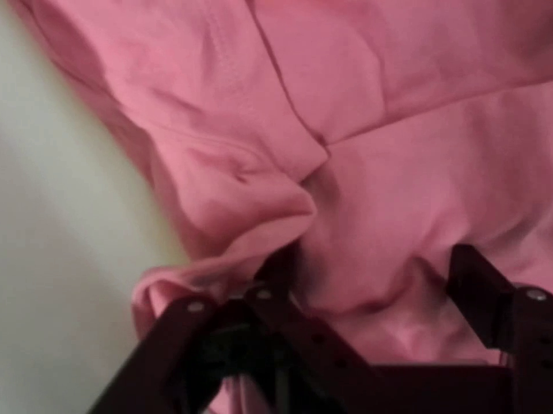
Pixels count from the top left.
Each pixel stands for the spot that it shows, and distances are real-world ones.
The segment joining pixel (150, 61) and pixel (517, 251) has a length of 13.7 centimetres.
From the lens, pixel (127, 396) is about 8.4 centimetres away.
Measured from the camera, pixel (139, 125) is 13.6 centimetres away.
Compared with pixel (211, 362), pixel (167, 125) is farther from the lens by 2.4 centimetres.
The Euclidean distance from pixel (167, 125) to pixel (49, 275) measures 5.6 centimetres.
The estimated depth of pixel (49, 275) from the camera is 12.2 centimetres.
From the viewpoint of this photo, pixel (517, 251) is 14.3 centimetres away.
